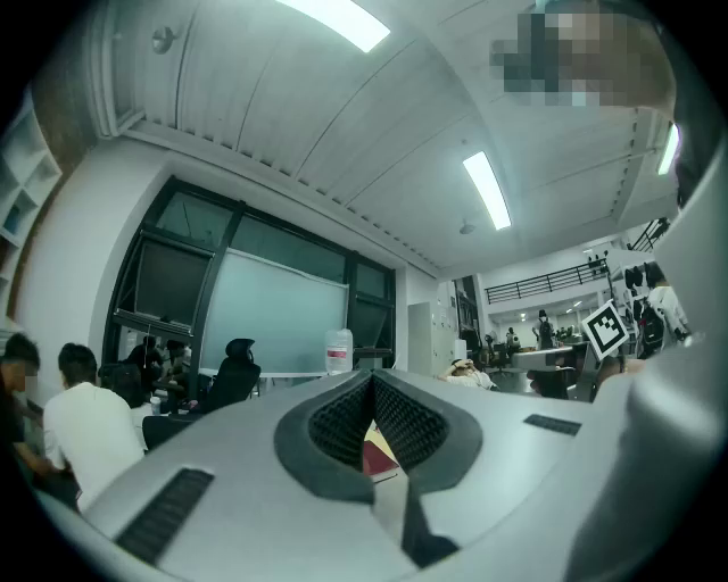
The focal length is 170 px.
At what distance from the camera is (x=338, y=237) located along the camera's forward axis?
230.4cm

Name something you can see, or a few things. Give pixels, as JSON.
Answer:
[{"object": "red book", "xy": [379, 457]}]

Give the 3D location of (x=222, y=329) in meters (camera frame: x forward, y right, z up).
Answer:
(1.358, -1.381, -0.386)

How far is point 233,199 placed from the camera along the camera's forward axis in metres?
1.533

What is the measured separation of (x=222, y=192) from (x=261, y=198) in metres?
0.463

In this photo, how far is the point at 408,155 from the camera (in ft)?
4.564

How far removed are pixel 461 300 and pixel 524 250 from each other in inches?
130.12

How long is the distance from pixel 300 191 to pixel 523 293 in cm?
818.2

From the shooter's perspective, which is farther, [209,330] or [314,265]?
[314,265]

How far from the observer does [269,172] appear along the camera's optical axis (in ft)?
4.895

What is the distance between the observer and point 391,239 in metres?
2.707

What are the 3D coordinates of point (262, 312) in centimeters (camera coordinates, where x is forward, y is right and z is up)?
(165.7, -109.7, -24.3)

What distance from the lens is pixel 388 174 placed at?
1627 millimetres

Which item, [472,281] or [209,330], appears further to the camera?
[472,281]

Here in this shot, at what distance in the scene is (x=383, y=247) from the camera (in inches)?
103.52

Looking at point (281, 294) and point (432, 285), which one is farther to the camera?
point (432, 285)

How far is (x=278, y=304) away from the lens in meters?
1.793

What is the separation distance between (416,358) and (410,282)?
129.2 centimetres
